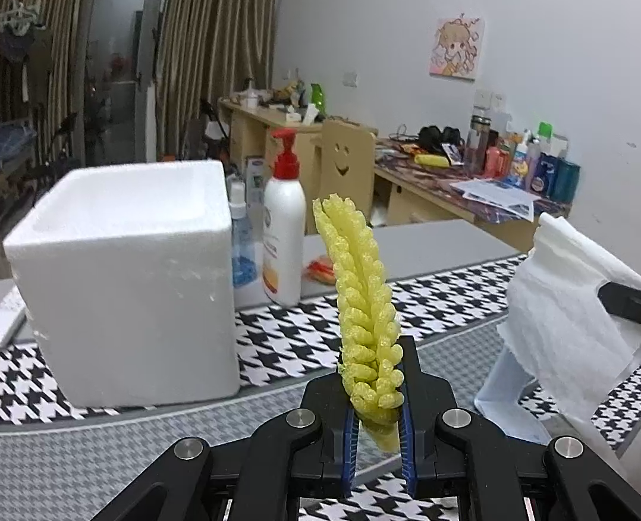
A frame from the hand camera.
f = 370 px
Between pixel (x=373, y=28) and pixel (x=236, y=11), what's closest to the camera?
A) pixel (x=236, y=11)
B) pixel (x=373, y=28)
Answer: B) pixel (x=373, y=28)
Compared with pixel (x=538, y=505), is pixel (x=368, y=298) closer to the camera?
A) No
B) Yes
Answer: A) No
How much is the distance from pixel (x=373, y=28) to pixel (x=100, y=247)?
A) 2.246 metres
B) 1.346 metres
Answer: A) 2.246 metres
